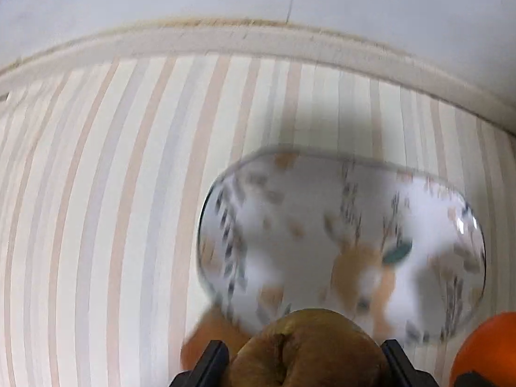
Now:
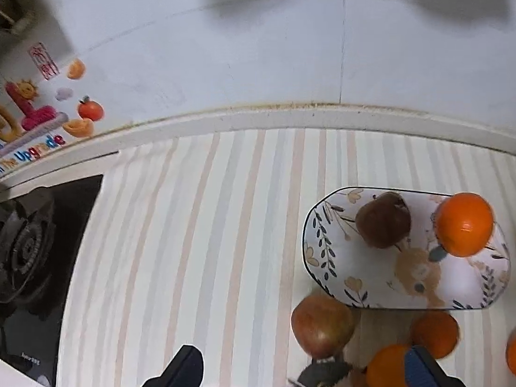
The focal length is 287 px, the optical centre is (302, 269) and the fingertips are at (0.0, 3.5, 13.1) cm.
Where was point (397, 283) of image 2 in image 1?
[333, 296]
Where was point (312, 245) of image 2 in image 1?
[212, 240]
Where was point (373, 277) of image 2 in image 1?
[299, 284]
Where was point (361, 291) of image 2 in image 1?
[281, 307]
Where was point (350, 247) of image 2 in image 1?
[270, 240]
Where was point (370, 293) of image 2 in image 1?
[293, 308]
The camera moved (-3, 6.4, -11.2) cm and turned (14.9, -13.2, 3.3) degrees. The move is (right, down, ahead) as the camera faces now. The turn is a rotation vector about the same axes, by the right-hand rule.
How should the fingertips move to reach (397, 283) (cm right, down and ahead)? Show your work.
Match in image 1: (333, 296)
Lens distortion: small
Without the rotation = (333, 296) rotated by (-14.9, 13.2, -3.3) degrees = (412, 375)
Parallax in y = 375 - 283 = 92 px
Pixels from centre = 375 - 269 = 106 px
Depth = (focal length * move down - pixels from centre * move ahead) / parallax = (287 * 6.4 - 106 * (-11.2)) / 92 = (1836.8 - (-1187.2)) / 92 = 3024 / 92 = 32.9 cm
Right of the camera: about 11.4 cm
Down from the camera: about 1.7 cm
From the fingertips = (right, down, depth) - fingertips = (11.4, 1.7, 32.9) - (0.0, 3.5, 13.1) = (11.4, -1.8, 19.8) cm
If I closed now, would that point be between the fingertips? no
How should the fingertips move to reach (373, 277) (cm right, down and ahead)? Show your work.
Match in image 1: (299, 284)
Lens distortion: small
Without the rotation = (299, 284) rotated by (-14.9, 13.2, -3.3) degrees = (371, 362)
Parallax in y = 362 - 277 = 85 px
Pixels from centre = 362 - 269 = 93 px
Depth = (focal length * move down - pixels from centre * move ahead) / parallax = (287 * 6.4 - 93 * (-11.2)) / 85 = (1836.8 - (-1041.6)) / 85 = 2878.4 / 85 = 33.9 cm
Right of the camera: about 8.6 cm
Down from the camera: about 1.0 cm
From the fingertips = (right, down, depth) - fingertips = (8.6, 1.0, 33.9) - (0.0, 3.5, 13.1) = (8.6, -2.5, 20.8) cm
If I closed now, would that point be between the fingertips? no
